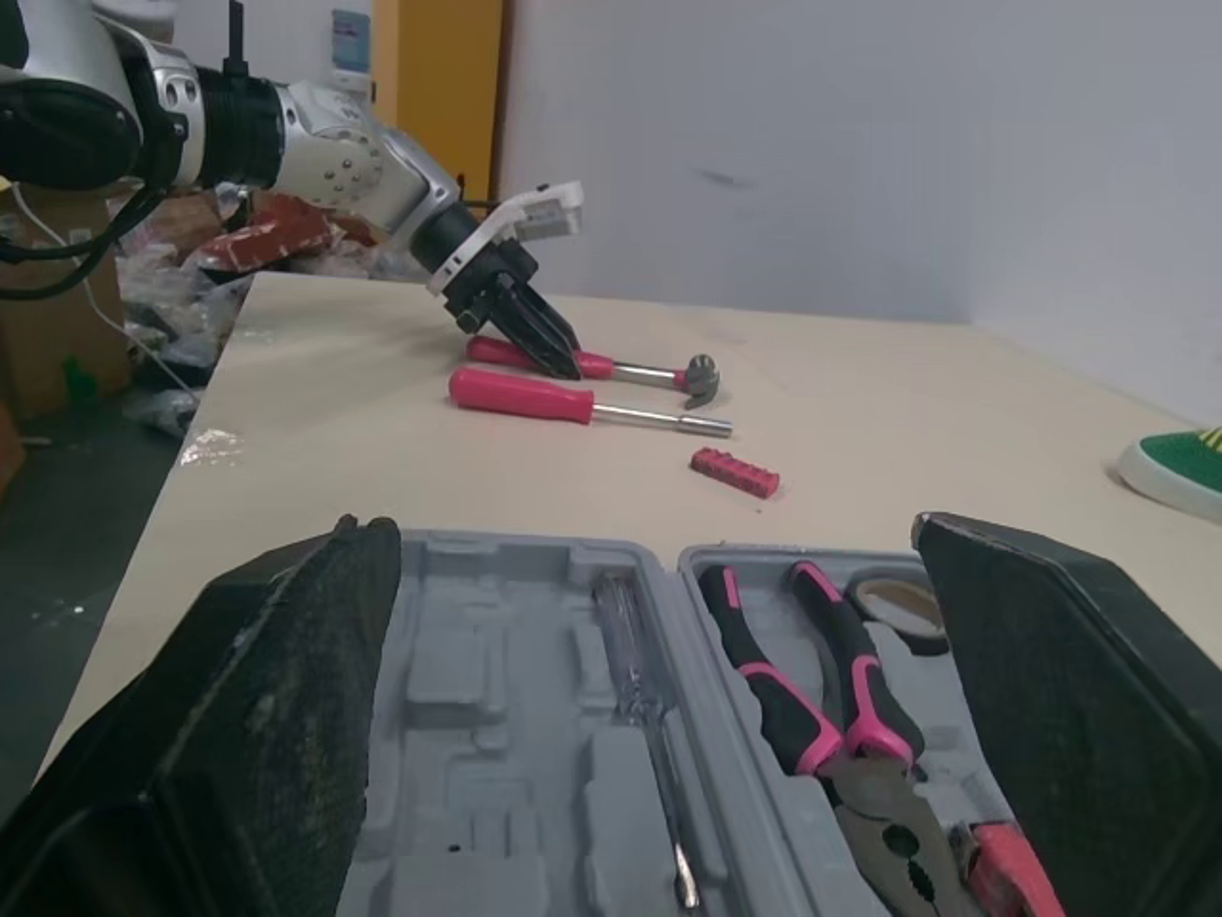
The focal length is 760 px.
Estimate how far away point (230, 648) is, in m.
0.06
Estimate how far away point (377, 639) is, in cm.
9.0
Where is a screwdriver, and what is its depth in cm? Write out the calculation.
Location: (482, 390)
Edges: (449, 385), (732, 427)
Size in pixels = √((732 - 449)² + (427 - 385)²) = 286 px
Physical size ≈ 17.4 cm
Distance = focal length × physical size / size in pixels = 760 × 17.4 / 286 = 46.2 cm
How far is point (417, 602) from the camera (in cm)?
27.0
